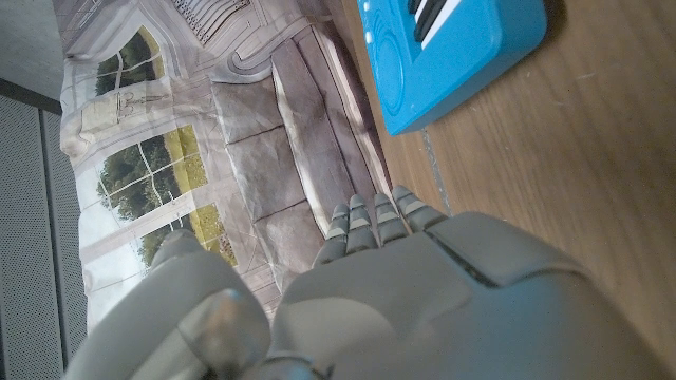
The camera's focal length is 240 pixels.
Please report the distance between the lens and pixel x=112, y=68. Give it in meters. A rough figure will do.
0.67 m
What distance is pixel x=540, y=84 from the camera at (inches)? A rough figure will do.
5 in
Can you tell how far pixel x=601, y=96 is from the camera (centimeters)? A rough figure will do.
9 cm
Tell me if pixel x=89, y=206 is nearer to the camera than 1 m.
yes
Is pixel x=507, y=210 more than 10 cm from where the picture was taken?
yes
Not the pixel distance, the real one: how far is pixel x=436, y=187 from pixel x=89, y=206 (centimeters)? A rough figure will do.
77 cm
